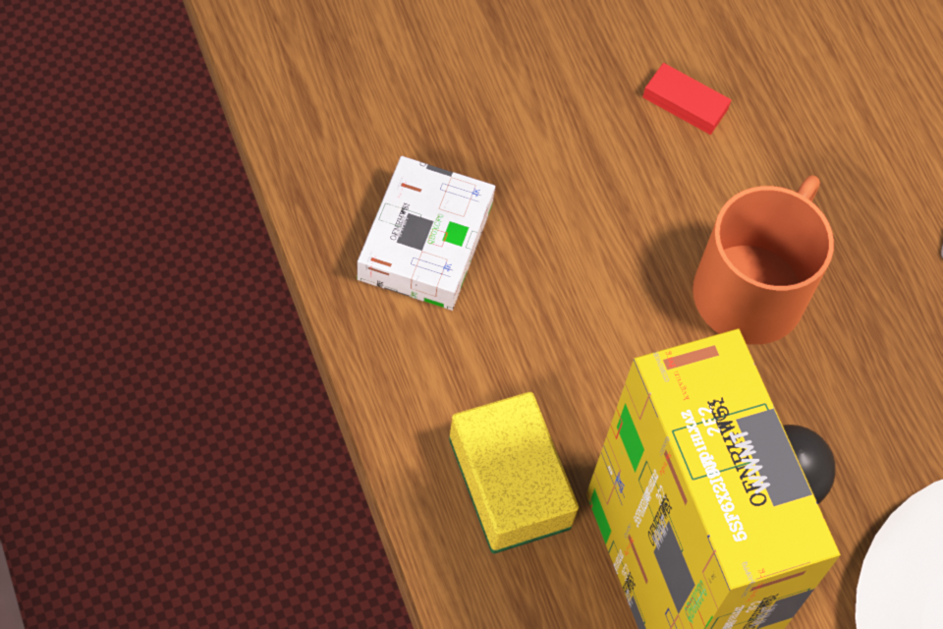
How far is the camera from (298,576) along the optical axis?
202.7cm

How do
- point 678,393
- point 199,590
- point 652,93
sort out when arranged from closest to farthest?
point 678,393, point 652,93, point 199,590

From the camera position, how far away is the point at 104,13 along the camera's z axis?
7.766 ft

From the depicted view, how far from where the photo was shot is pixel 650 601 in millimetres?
1061

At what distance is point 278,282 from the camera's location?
86.59 inches

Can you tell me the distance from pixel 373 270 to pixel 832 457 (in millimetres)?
325

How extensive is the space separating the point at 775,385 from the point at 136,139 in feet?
4.240

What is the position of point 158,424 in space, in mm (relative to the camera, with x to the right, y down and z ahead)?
(-372, 130, 2101)

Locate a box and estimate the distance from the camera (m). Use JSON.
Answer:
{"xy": [706, 495], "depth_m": 0.929}

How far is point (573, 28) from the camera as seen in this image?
1.315 m

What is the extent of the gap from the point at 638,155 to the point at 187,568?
96.5cm

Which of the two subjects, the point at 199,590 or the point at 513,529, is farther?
the point at 199,590

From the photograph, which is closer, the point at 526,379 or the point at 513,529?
the point at 513,529

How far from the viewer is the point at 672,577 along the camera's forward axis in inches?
39.49

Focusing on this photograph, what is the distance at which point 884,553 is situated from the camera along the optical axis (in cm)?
112.1

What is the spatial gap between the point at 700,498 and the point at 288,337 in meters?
1.286

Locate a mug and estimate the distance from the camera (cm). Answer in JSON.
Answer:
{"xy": [767, 254], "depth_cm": 123.3}

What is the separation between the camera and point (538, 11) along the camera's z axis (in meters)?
1.320

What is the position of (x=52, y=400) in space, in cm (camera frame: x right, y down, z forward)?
(-50.0, 10.3, 210.5)
